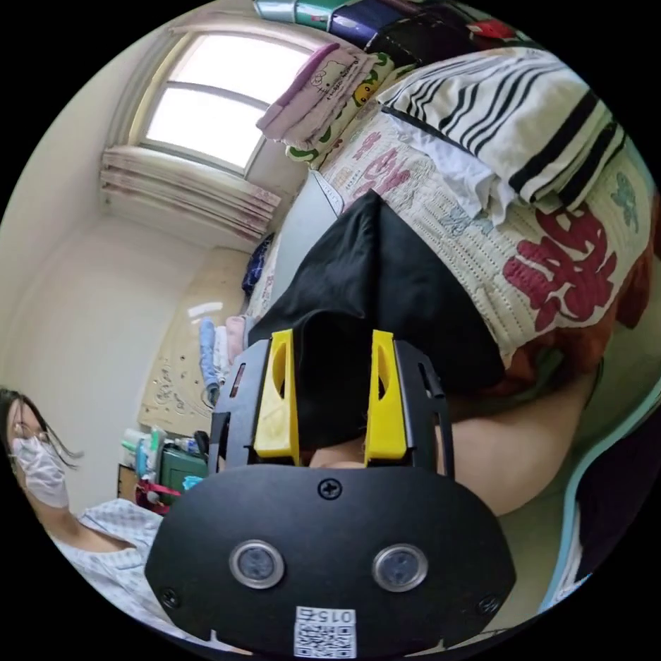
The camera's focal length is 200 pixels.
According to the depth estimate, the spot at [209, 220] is 2.04 meters from the camera.
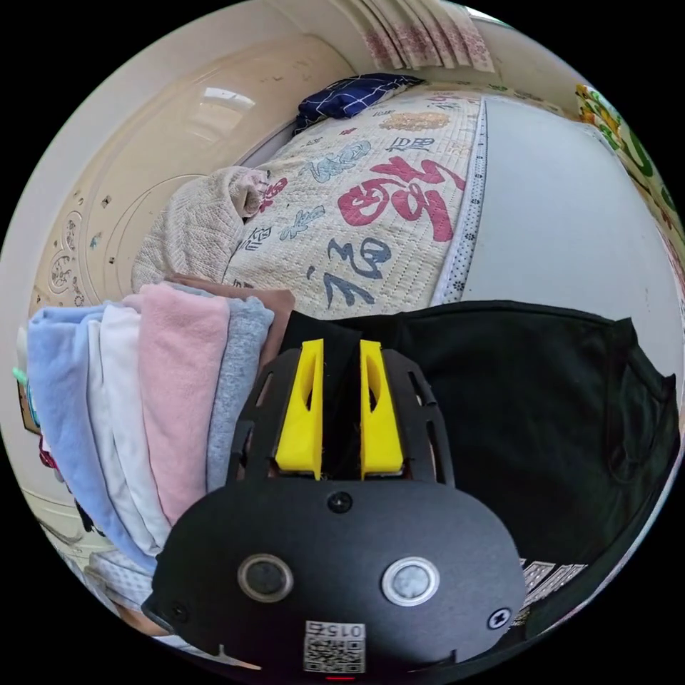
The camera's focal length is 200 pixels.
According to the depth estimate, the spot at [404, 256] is 0.25 meters from the camera.
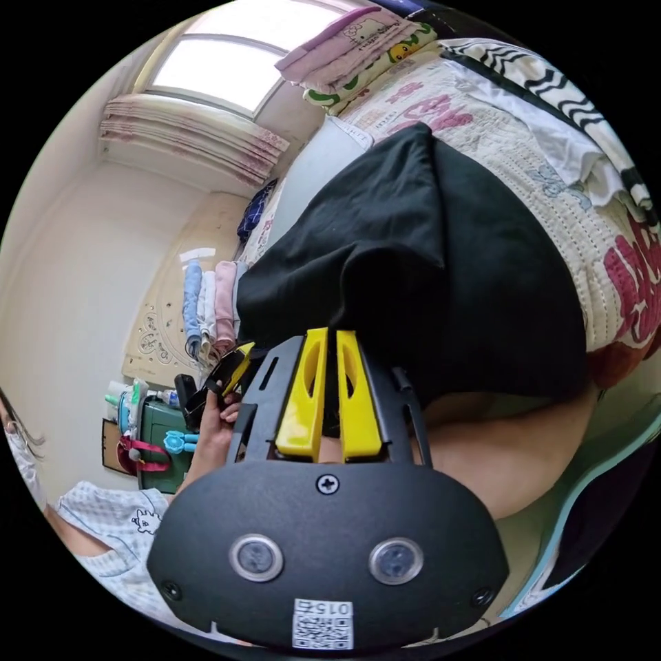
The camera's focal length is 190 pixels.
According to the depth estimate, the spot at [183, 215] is 1.63 meters from the camera.
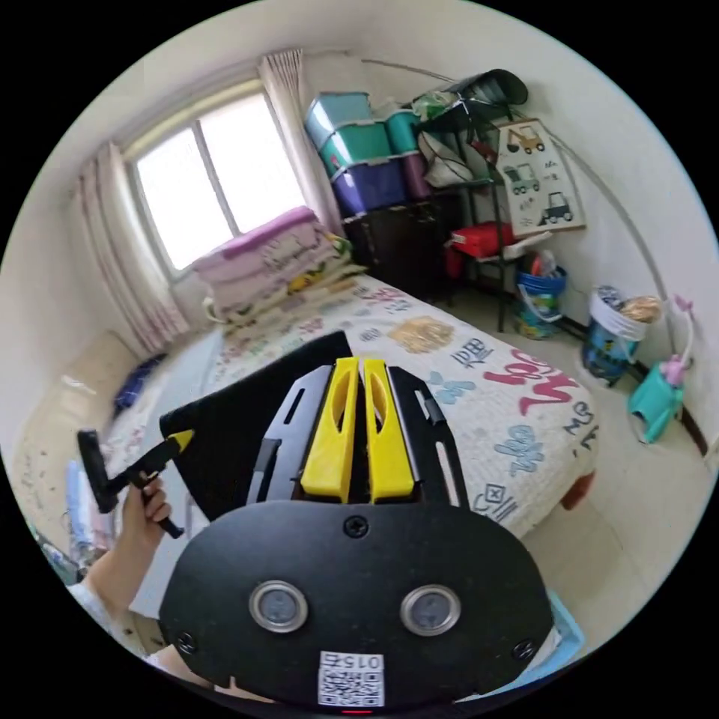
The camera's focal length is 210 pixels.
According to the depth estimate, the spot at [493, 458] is 0.32 meters from the camera.
